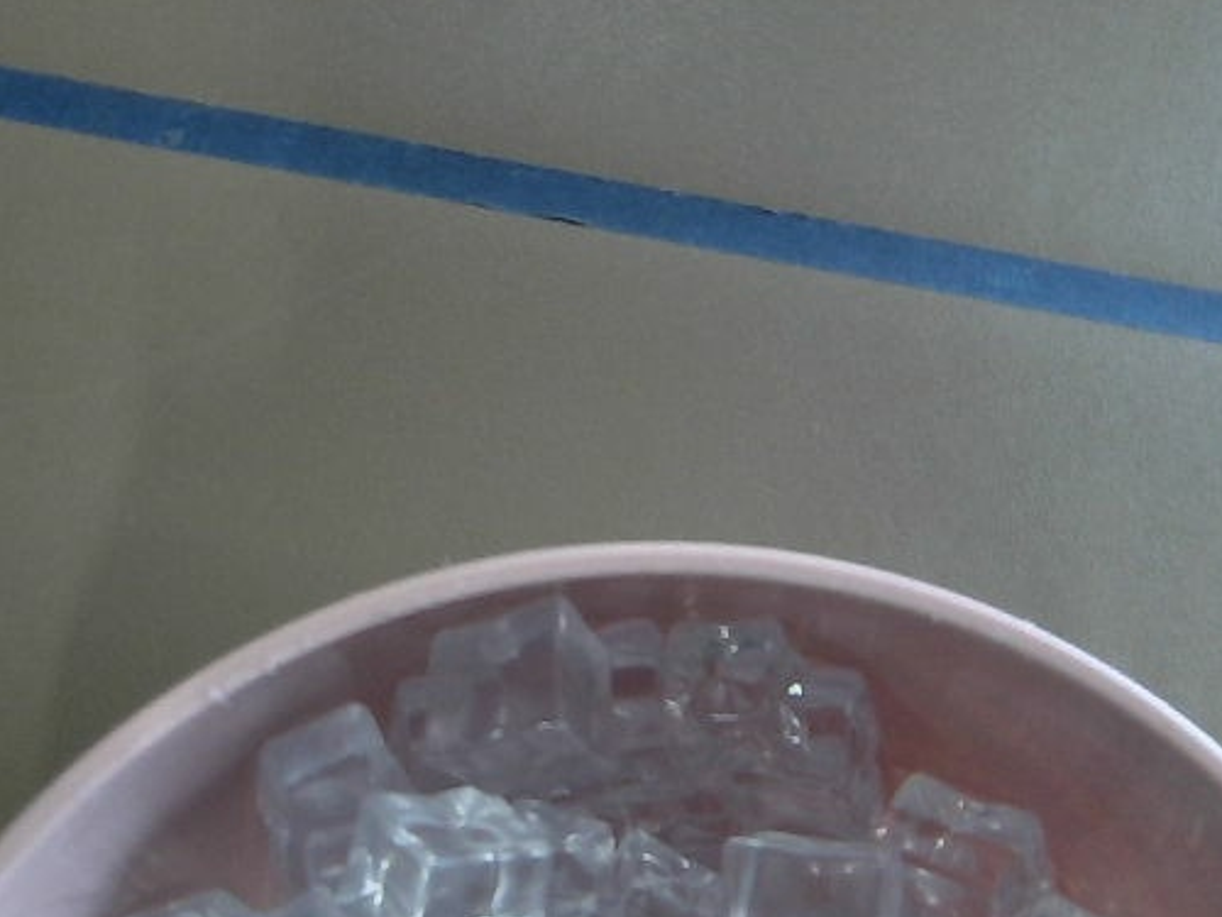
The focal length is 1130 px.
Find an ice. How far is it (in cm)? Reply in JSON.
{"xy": [326, 761], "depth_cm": 18.5}
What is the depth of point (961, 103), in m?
0.23
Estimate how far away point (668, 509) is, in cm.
22.6
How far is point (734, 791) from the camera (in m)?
0.18
